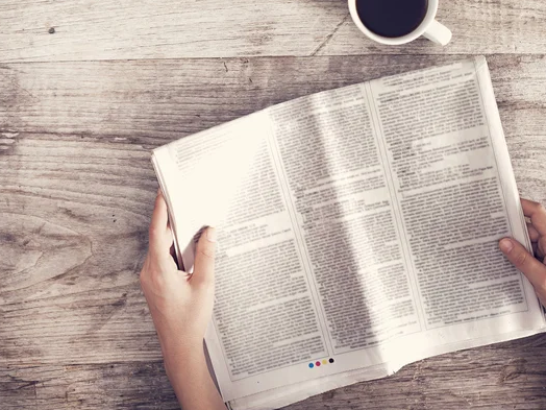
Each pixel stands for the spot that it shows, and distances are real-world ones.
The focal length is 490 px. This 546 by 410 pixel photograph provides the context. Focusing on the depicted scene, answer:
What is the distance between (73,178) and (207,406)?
1.16 ft

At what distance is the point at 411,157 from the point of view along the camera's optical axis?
2.07ft

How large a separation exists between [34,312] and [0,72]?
0.33 m

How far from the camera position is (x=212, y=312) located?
25.9 inches

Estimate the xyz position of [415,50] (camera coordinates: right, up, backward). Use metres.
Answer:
(0.19, 0.20, -0.64)

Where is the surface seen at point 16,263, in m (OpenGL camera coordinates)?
(-0.36, -0.08, -0.70)

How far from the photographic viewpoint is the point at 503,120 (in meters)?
0.64

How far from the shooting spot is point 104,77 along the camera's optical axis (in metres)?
0.66

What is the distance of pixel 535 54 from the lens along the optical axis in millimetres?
631

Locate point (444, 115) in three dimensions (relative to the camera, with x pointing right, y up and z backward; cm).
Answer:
(22, 11, -62)

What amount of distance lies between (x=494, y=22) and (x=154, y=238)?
0.52 metres

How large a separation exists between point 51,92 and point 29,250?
0.72 ft

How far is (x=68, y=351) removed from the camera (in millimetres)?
702

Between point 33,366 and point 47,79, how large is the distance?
40 cm

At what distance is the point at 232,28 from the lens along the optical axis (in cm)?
65

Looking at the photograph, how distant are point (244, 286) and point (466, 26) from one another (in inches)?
17.5

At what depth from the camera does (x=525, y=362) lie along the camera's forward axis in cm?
67

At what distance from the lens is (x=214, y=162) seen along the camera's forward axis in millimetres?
630
